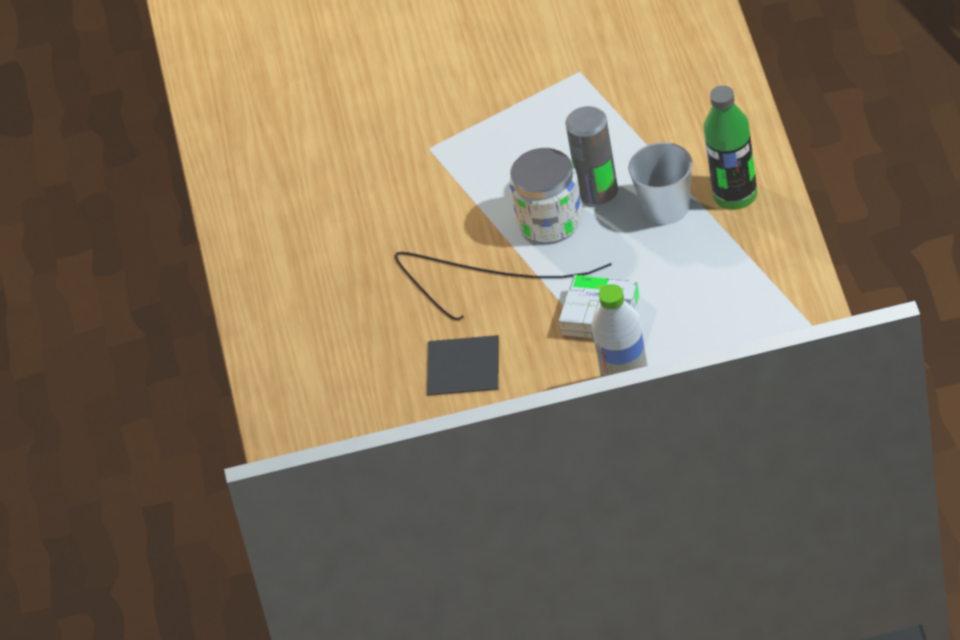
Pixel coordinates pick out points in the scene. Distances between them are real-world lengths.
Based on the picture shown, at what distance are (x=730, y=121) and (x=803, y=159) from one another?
100.7 centimetres

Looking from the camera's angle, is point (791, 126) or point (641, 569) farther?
point (791, 126)

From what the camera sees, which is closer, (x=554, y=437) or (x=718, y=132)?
(x=554, y=437)

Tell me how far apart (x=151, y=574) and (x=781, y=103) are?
1.22 metres

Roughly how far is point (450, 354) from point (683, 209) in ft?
1.17

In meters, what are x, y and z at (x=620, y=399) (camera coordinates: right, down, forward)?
(0.156, 0.088, 4.757)

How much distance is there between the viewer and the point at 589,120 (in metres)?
5.40

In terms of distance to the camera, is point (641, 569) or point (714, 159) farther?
point (714, 159)

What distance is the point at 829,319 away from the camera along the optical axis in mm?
5298

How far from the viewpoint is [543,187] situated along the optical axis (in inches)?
212.00

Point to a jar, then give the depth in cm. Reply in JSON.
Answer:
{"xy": [545, 195], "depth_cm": 538.7}

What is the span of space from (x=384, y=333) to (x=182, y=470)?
2.613 feet

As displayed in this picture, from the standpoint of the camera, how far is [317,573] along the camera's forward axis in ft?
15.97

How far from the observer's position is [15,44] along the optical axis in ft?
22.12

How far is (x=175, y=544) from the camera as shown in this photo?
600.5cm

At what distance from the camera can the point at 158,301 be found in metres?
6.33

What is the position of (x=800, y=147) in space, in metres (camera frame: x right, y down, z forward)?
(0.474, -0.255, 6.355)

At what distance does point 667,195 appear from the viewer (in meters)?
5.39

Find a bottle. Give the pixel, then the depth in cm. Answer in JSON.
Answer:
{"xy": [729, 151], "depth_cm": 536.7}
